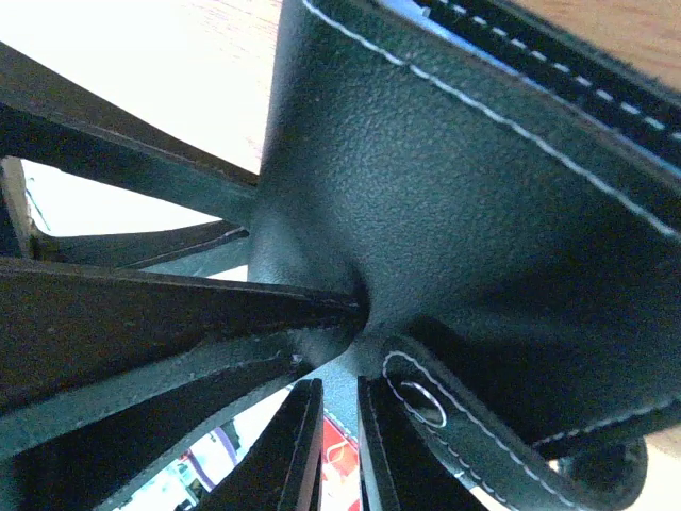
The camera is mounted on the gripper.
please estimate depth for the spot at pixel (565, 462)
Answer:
It's about 61 millimeters away.
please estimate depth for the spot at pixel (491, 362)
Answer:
It's about 60 millimeters away.
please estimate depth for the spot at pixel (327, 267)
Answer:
It's about 78 millimeters away.
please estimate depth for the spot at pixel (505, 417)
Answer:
It's about 63 millimeters away.
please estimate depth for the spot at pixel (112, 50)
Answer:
It's about 143 millimeters away.
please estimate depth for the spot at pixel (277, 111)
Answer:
It's about 66 millimeters away.
